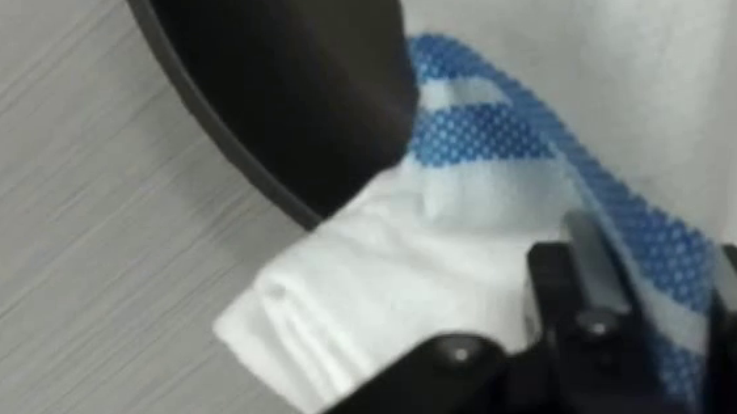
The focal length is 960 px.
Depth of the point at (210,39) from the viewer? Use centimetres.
29.9 cm

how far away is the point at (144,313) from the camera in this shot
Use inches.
15.1 in

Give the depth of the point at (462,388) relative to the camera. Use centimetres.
11.2 cm

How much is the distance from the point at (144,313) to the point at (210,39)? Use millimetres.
131 mm

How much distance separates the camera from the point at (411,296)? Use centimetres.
17.1 cm

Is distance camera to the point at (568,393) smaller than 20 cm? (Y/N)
Y

